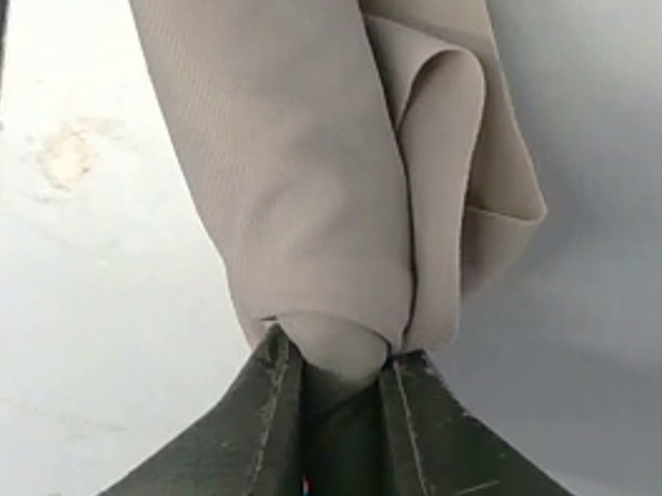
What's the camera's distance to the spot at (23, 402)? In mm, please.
198 mm
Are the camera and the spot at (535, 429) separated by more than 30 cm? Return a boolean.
false
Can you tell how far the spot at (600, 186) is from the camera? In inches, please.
6.5 in
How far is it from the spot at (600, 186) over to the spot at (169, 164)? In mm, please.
78 mm
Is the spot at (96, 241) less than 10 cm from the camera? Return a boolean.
false
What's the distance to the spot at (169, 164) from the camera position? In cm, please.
18.4 cm
